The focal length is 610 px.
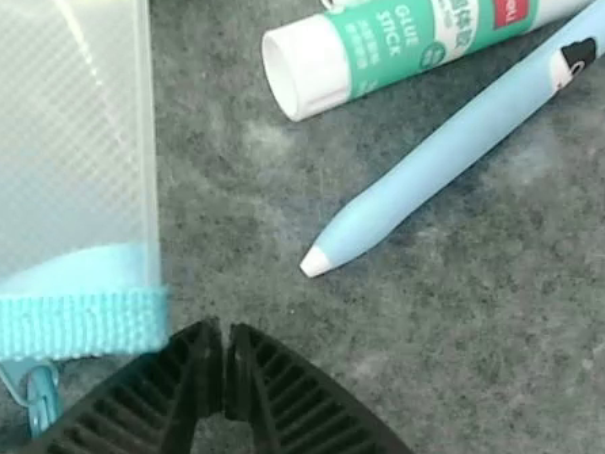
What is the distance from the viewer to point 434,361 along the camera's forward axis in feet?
0.484

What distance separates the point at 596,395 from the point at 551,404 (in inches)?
0.47

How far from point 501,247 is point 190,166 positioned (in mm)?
78

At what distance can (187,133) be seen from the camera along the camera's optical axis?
14.0 cm

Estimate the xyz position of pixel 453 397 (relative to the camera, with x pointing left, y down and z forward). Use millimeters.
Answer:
(-36, 41, 148)

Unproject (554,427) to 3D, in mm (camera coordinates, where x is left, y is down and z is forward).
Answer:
(-61, 49, 152)

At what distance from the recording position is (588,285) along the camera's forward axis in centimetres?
15.7

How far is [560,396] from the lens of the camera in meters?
0.153

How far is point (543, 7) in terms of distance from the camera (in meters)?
0.159

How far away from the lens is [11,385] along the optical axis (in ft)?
0.420

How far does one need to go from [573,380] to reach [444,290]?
40mm

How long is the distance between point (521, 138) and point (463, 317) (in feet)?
0.156

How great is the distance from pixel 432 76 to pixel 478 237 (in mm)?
42

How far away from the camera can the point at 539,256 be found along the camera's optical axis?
15.5cm

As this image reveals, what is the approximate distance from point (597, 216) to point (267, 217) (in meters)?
0.084

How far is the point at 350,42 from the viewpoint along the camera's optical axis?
0.142m

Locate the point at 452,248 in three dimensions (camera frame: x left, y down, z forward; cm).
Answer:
(-3.6, 0.5, 15.1)

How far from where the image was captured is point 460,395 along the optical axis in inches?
5.83
